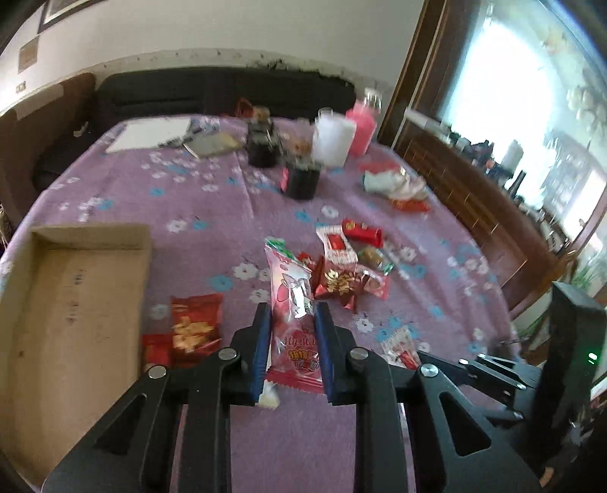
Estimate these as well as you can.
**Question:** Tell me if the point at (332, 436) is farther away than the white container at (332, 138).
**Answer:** Nope

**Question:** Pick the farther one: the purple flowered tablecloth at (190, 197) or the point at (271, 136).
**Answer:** The point at (271, 136)

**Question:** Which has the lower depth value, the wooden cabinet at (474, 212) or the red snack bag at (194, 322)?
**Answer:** The red snack bag

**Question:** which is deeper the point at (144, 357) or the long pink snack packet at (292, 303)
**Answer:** The point at (144, 357)

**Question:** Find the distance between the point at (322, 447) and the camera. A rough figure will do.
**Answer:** Approx. 14 centimeters

